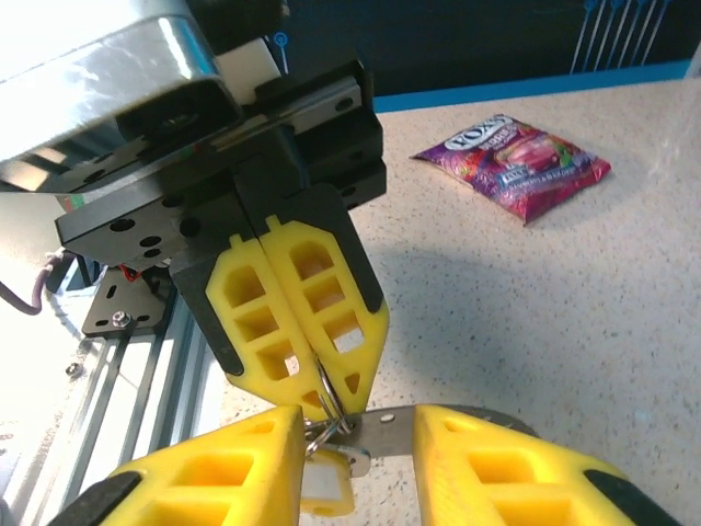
Depth of the spot at <76, 82> from the viewer (centimeters)? Round it.
~6 cm.
Depth of the spot at <188, 277> from the viewer (centimeters)? Round it.
~12 cm.
Depth of the spot at <57, 308> from the viewer (centimeters)? Round it.
~38 cm.
Depth of the spot at <362, 43> from the viewer (centimeters)? Round it.
~60 cm.
